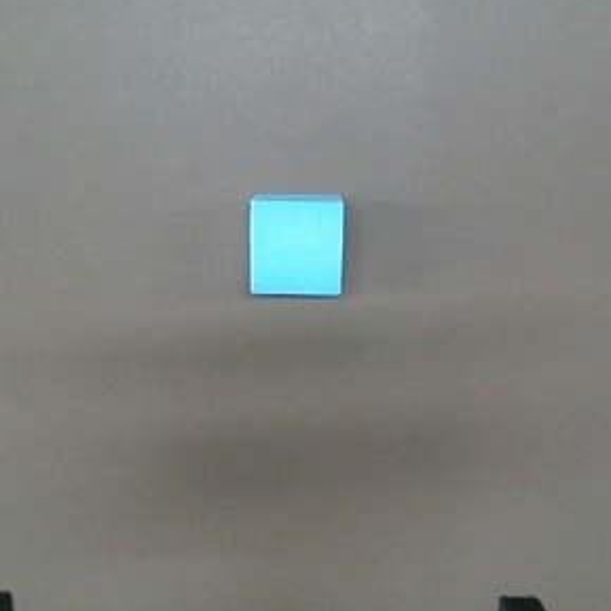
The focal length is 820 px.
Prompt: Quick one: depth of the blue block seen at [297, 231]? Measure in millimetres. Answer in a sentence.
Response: The distance from the camera to the blue block seen at [297, 231] is 530 millimetres.

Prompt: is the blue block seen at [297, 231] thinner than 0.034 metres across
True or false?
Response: false

